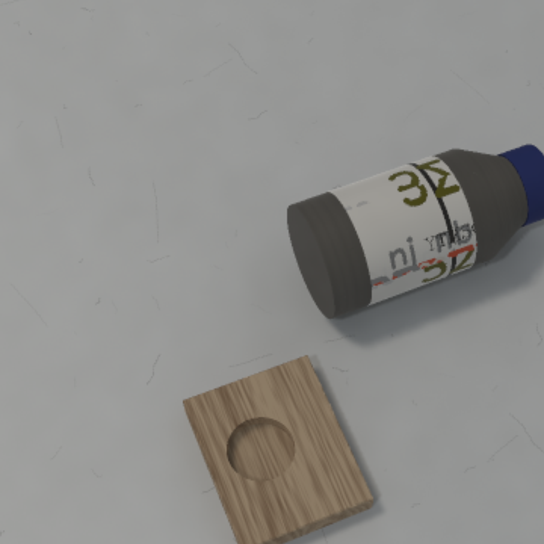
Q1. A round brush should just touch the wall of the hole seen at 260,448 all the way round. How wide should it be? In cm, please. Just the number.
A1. 2.4

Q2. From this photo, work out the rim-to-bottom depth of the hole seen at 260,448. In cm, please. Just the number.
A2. 0.6

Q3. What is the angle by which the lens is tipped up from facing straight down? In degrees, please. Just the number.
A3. 31

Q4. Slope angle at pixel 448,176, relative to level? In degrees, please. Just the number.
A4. 7

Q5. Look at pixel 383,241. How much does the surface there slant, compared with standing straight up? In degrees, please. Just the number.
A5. 57

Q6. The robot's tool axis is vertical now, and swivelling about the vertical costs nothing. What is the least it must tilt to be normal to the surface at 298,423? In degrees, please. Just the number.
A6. 1

